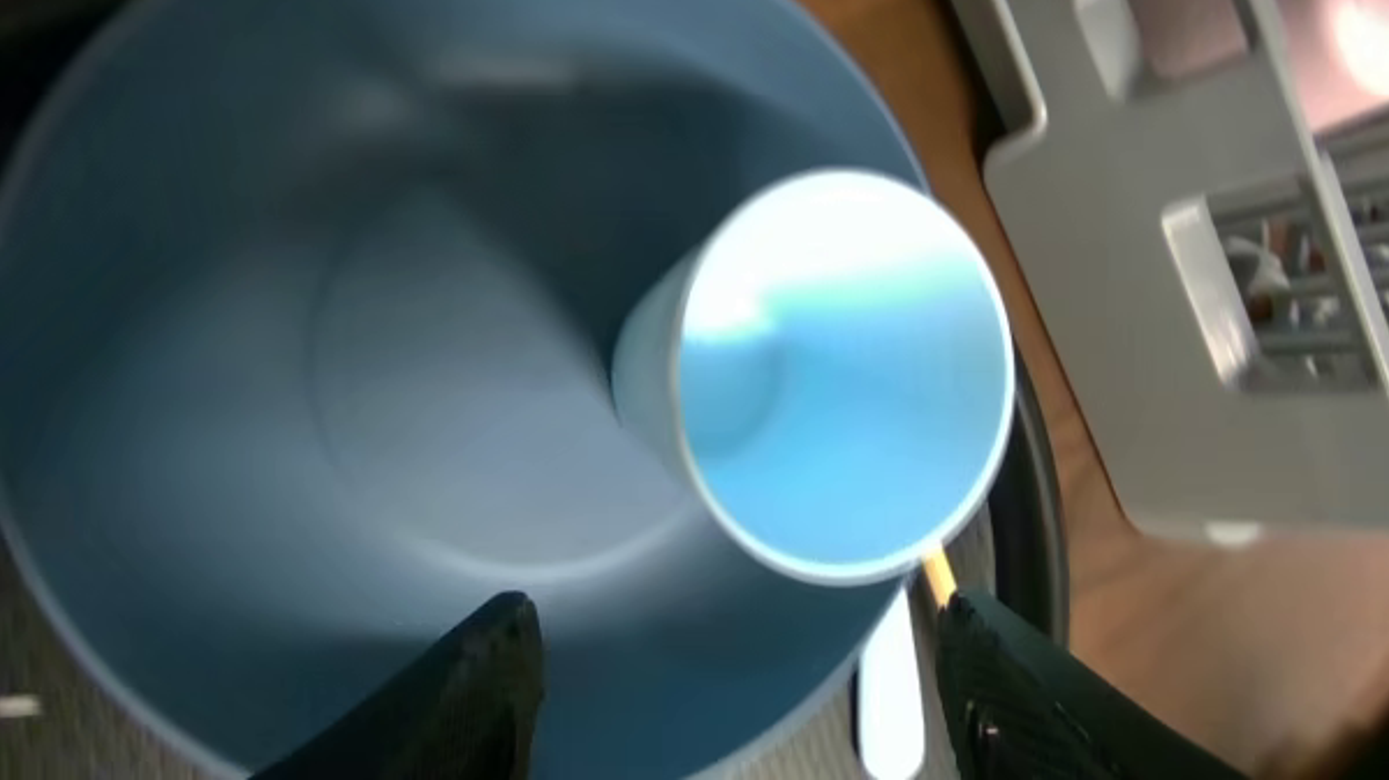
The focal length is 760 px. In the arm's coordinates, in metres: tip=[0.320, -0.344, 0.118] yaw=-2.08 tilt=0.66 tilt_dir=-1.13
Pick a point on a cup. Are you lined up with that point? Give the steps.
Cup: at (816, 350)
Where the gripper would land, going straight down: (555, 514)
Gap right in the picture ~ 0.066 m
Gap up in the picture ~ 0.046 m
Picture right, in the arm's axes = (cos(yaw), sin(yaw)) = (cos(-2.08), sin(-2.08)) = (-0.487, -0.873)
Picture up, in the arm's axes = (-sin(yaw), cos(yaw)) = (0.873, -0.487)
Move = gap right * picture right + gap up * picture up = 0.066 * (-0.487, -0.873) + 0.046 * (0.873, -0.487) = (0.008, -0.080) m
Target = tip + move = (0.320, -0.344) + (0.008, -0.080) = (0.328, -0.424) m
Length of the move = sqrt(0.008**2 + (-0.080)**2) = 0.080 m
Lined up (within 0.02 m)? 0.080 >= 0.02, so no
